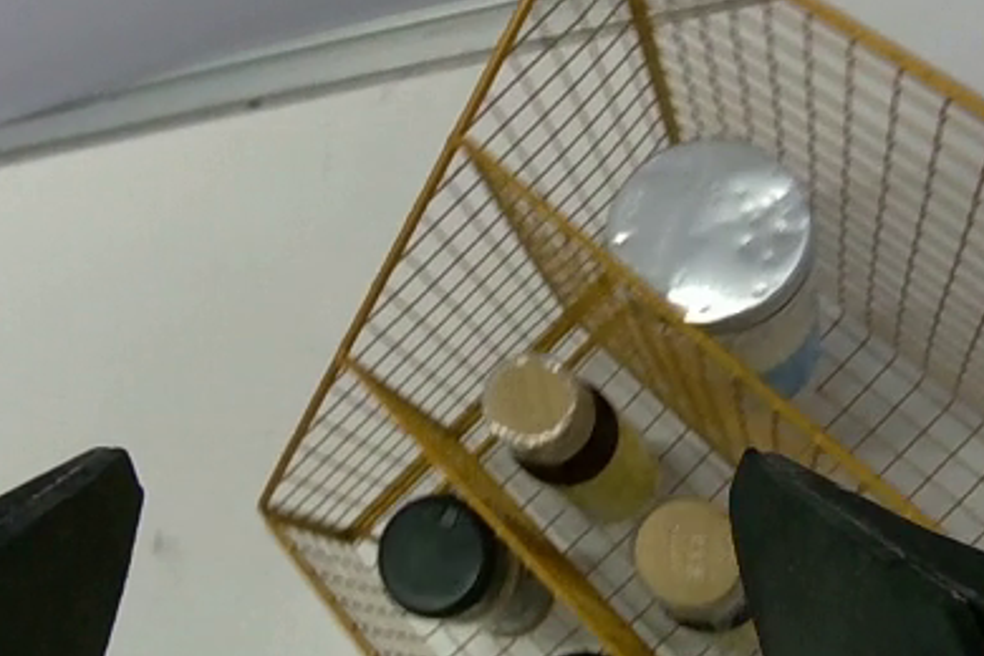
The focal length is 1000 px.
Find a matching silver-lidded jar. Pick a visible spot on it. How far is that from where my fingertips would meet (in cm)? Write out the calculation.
Where the fingertips would meet: pixel (428, 468), depth ≈ 14.9 cm
Matching silver-lidded jar: pixel (715, 233), depth ≈ 27.7 cm
Ahead = object depth − fingertip depth = 27.7 − 14.9 = 12.8 cm
Right of the fingertips ≈ 8.0 cm
Down from the fingertips ≈ -4.7 cm
Distance = √(ahead² + right² + down²) = √(12.8² + 8.0² + (-4.7)²) = 15.8 cm
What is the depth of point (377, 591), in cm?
47.8
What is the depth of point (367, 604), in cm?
47.9
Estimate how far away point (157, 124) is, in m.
0.640
